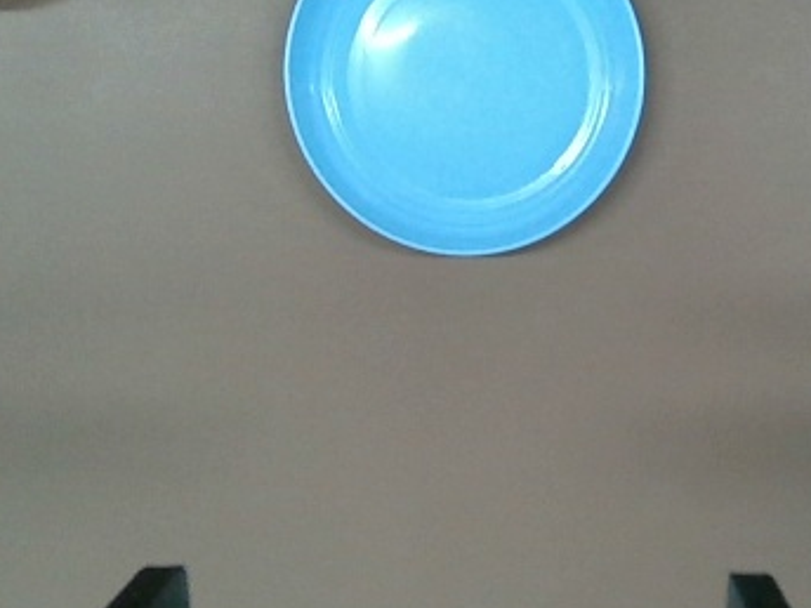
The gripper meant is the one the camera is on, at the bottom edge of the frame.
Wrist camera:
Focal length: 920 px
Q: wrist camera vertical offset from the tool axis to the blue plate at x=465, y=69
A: Up 5.0in.
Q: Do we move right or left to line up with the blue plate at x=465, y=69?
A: Left.
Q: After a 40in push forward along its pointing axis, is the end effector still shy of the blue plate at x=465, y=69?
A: No.
